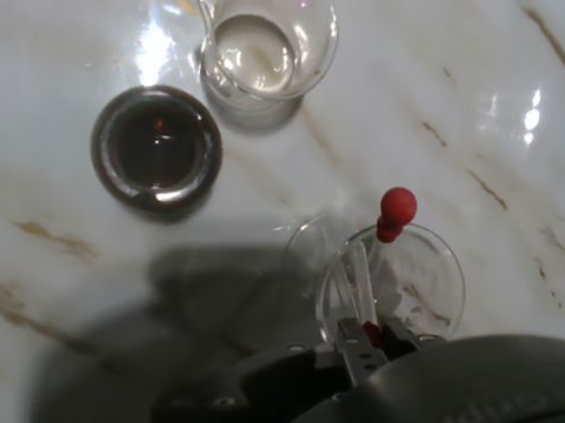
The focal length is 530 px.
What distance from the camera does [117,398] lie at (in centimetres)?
30.8

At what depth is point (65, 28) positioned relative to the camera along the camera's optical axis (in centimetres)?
27.9

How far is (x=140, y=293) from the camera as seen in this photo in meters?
0.30

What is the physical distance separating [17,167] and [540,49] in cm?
32.0

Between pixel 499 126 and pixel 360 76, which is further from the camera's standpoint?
pixel 499 126

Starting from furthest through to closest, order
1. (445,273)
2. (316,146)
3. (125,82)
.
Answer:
(445,273) > (316,146) > (125,82)

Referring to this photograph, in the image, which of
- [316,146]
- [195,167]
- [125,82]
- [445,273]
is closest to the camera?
[195,167]

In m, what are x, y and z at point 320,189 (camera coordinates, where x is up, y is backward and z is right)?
(0.013, -0.320, 0.023)

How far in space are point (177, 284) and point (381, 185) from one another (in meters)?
0.14

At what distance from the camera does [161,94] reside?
0.21 m

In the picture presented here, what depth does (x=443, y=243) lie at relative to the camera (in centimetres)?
34.0

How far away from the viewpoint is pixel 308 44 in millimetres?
306

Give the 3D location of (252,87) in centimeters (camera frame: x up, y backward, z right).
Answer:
(7.1, -30.3, -1.7)

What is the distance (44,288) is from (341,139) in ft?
0.62

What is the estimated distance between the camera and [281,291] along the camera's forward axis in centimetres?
32.2

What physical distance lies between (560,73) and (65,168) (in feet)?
1.01

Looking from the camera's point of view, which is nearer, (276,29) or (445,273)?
(276,29)

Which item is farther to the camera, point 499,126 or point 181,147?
point 499,126

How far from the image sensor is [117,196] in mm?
216

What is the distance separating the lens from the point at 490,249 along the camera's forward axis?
0.35 m

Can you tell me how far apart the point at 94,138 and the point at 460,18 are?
0.762 ft

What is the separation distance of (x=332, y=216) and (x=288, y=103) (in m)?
0.07

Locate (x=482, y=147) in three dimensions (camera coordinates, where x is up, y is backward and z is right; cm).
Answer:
(4.1, -34.0, 12.7)
